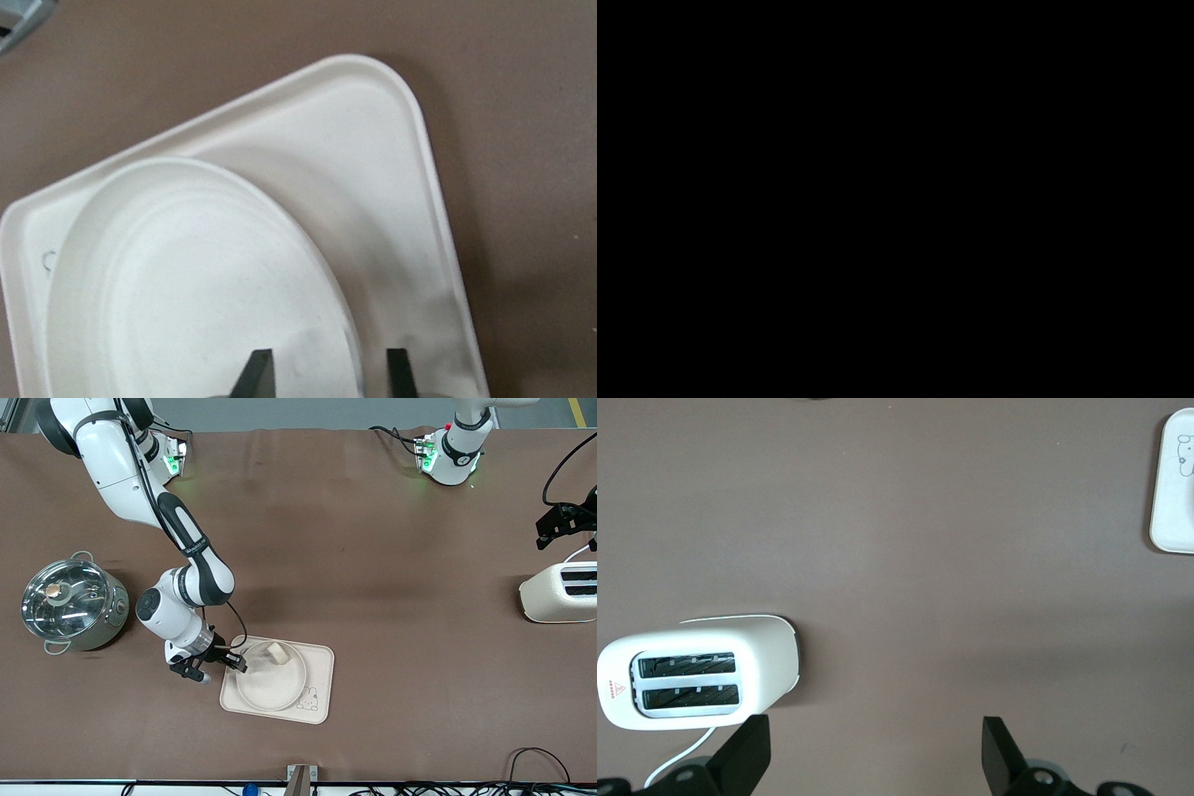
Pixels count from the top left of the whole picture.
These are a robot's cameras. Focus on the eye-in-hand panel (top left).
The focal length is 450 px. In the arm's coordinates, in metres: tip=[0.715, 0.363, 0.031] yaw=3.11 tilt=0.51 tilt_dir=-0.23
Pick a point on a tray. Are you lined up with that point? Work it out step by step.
Tray: pixel (379, 159)
Spot straight below the gripper: (348, 360)
Error right in the picture ~ 0.009 m
Error up in the picture ~ 0.079 m
Picture right, in the arm's axes = (cos(yaw), sin(yaw)) = (cos(3.11), sin(3.11)) = (-1.000, 0.032)
Picture up, in the arm's axes = (-sin(yaw), cos(yaw)) = (-0.032, -1.000)
Move = error right * picture right + error up * picture up = 0.009 * (-1.000, 0.032) + 0.079 * (-0.032, -1.000) = (-0.012, -0.079) m
Target = tip + move = (0.715, 0.363) + (-0.012, -0.079) = (0.703, 0.284) m
Distance to move = sqrt((-0.012)**2 + (-0.079)**2) = 0.080 m
Lined up (within 0.02 m)? 0.080 >= 0.02, so no
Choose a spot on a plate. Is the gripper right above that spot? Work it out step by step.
Plate: pixel (179, 275)
Spot straight below the gripper: (348, 360)
Error right in the picture ~ -0.092 m
Error up in the picture ~ 0.027 m
Picture right, in the arm's axes = (cos(yaw), sin(yaw)) = (cos(3.11), sin(3.11)) = (-1.000, 0.032)
Picture up, in the arm's axes = (-sin(yaw), cos(yaw)) = (-0.032, -1.000)
Move = error right * picture right + error up * picture up = -0.092 * (-1.000, 0.032) + 0.027 * (-0.032, -1.000) = (0.091, -0.030) m
Target = tip + move = (0.715, 0.363) + (0.091, -0.030) = (0.806, 0.333) m
Distance to move = sqrt(0.091**2 + (-0.030)**2) = 0.096 m
Lined up (within 0.02 m)? 0.096 >= 0.02, so no
